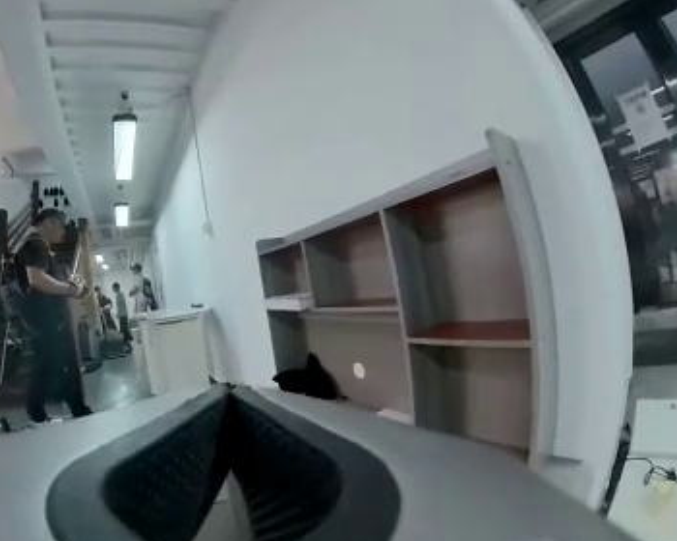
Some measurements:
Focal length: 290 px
- What's the 3D distance the spot at (289, 12) to the shelved desk at (422, 323)? [cm]
- 121.3 cm.
- What's the 3D distance the spot at (416, 80) to the spot at (43, 111)? [cm]
- 258.7 cm.
- What's the 3D distance the spot at (157, 344) to the spot at (206, 172)? [cm]
- 132.0 cm.
